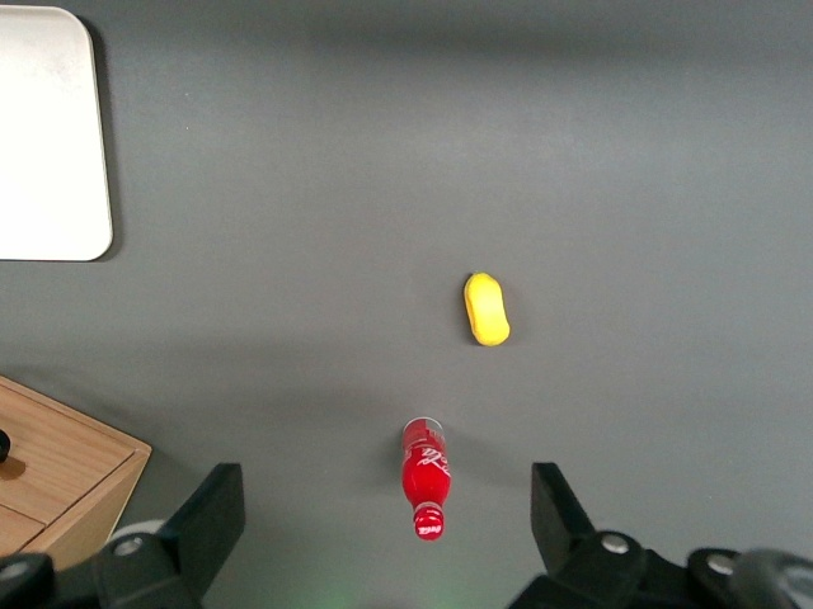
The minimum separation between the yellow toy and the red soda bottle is 117 millimetres.
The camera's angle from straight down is 11 degrees.
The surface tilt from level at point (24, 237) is 0 degrees.
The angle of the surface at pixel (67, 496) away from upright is 1 degree.
